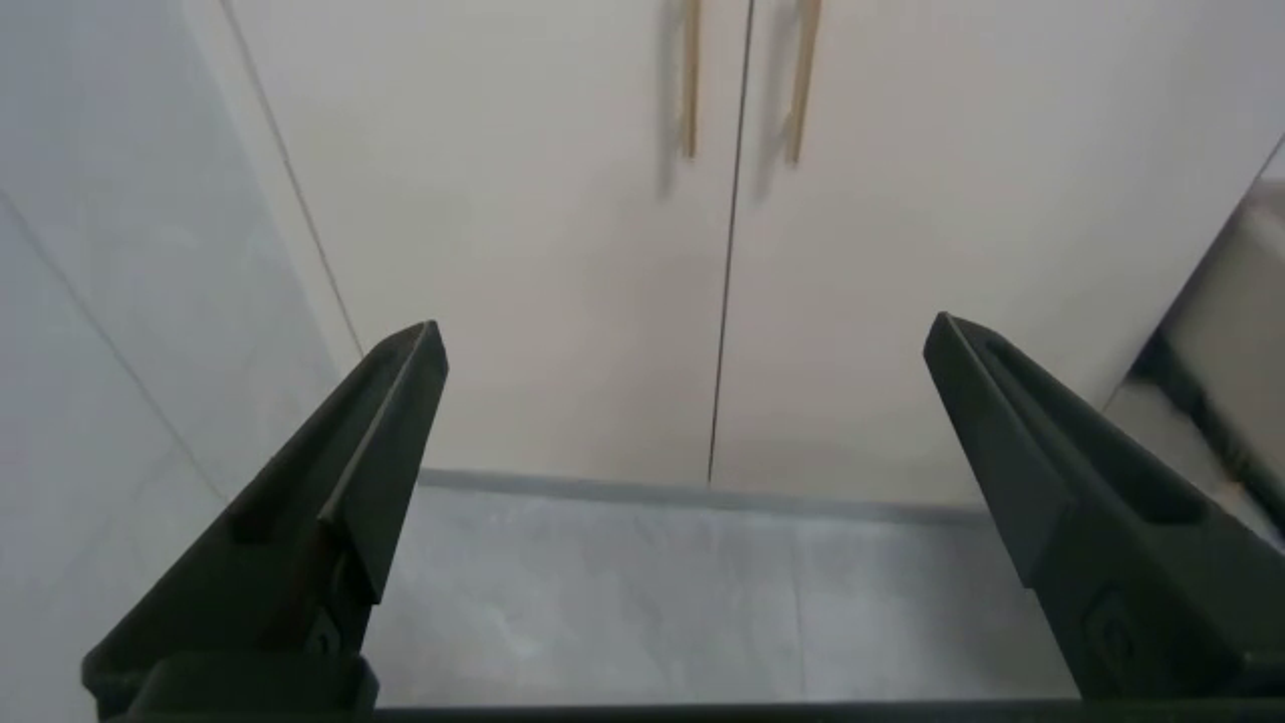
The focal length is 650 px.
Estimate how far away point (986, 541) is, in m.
0.870
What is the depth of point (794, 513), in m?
0.903
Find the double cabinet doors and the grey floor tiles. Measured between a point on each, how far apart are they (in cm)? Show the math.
Double cabinet doors: at (906, 262), depth: about 57.4 cm
Grey floor tiles: at (663, 583), depth: about 84.0 cm
Offset in the image plane: about 42.4 cm
Depth offset = 84.0 - 57.4 = 26.6 cm
Total distance = sqrt(offset in the image plane^2 + depth offset^2) = sqrt(42.4^2 + 26.6^2) = 50.1 cm
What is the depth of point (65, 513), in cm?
43.6
